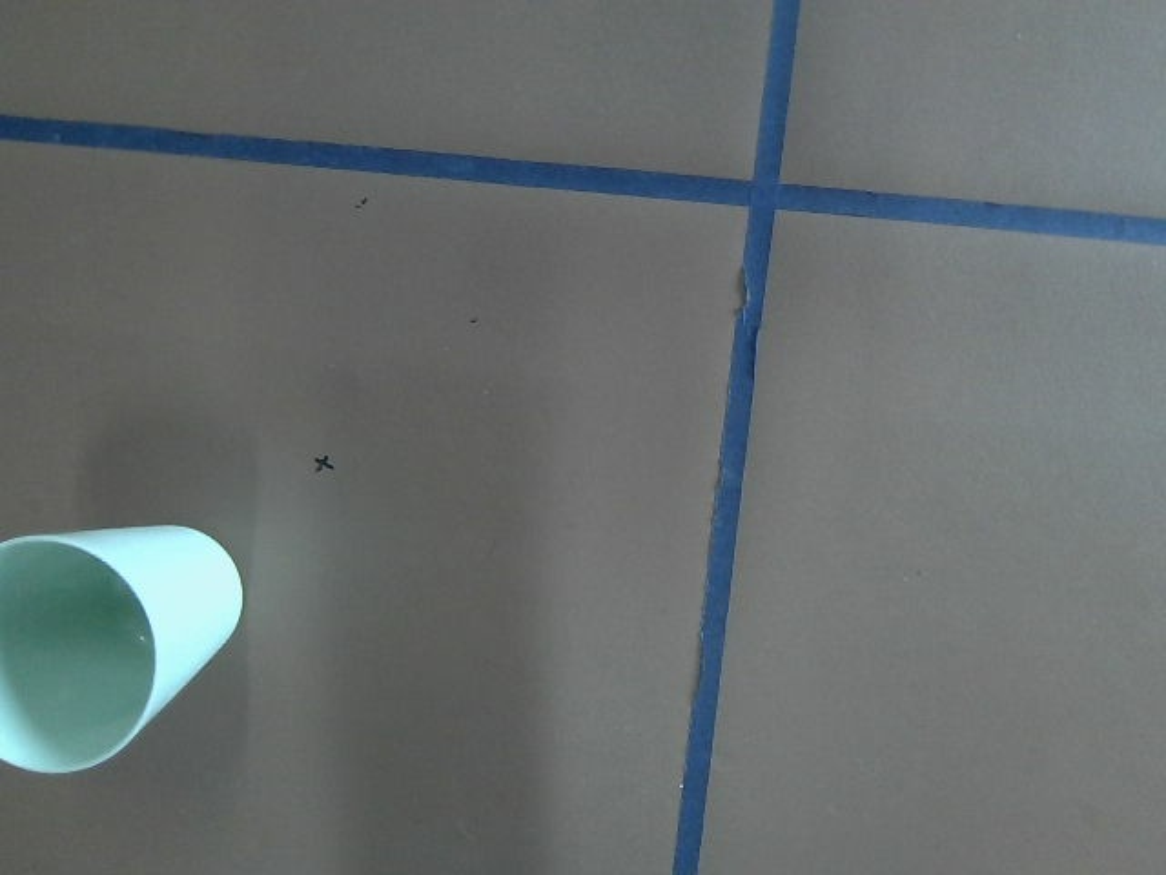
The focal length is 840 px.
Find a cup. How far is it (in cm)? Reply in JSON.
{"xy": [115, 615], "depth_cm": 34.3}
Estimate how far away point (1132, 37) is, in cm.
32.3
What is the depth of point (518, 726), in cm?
34.9
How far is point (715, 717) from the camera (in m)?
0.34
